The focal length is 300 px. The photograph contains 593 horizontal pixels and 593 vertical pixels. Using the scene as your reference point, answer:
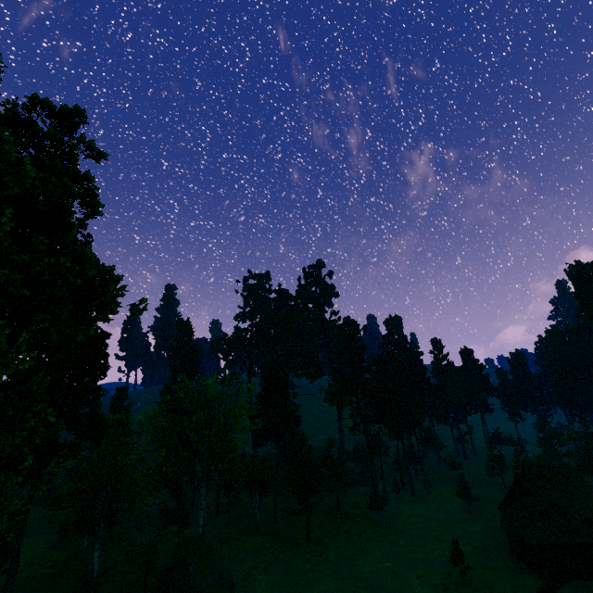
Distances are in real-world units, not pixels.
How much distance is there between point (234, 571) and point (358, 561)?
610 inches

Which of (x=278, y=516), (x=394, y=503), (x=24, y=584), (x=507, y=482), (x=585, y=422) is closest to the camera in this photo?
(x=24, y=584)

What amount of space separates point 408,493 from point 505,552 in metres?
28.5

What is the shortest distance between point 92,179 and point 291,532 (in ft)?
170

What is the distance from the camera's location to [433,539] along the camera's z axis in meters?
42.0

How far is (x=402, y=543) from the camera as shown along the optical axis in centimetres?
4219

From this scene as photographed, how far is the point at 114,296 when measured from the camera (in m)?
14.9

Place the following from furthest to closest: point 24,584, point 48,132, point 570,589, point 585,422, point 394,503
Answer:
1. point 585,422
2. point 394,503
3. point 24,584
4. point 570,589
5. point 48,132

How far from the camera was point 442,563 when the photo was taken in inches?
1400

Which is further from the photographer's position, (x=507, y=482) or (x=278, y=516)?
(x=507, y=482)

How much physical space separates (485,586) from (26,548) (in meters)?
63.1

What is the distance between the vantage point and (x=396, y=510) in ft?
176

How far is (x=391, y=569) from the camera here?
3512 centimetres

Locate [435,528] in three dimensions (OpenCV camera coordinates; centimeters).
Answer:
(2137, 3581, 4575)

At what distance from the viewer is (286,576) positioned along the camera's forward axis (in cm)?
3497

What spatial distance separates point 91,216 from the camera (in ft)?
67.6

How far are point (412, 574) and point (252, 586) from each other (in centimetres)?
1824

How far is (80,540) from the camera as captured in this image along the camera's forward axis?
46312 mm

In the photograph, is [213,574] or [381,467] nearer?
[213,574]

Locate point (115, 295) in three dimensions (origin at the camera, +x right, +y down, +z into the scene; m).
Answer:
(-9.20, -0.07, 15.05)

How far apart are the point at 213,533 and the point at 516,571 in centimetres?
3808

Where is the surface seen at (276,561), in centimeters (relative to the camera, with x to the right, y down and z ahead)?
(-255, 3397, 3794)

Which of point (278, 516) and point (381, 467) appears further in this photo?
point (381, 467)
